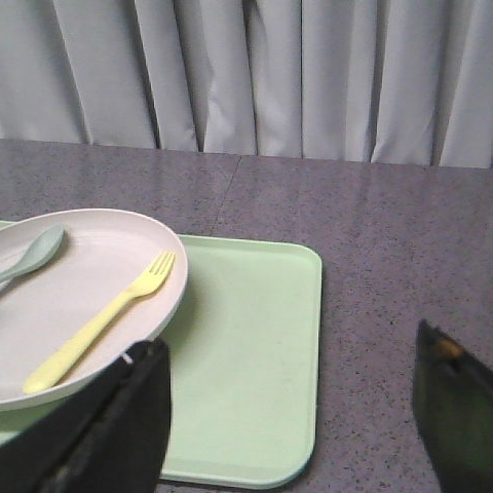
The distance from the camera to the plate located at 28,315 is 43.6 centimeters.
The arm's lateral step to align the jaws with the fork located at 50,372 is 17.4 centimeters to the left.
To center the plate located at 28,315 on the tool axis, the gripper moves 22.0 centimeters to the left and 14.7 centimeters down.
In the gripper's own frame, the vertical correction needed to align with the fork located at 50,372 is 15.8 centimeters down.
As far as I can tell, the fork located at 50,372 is 37.8 centimeters from the camera.
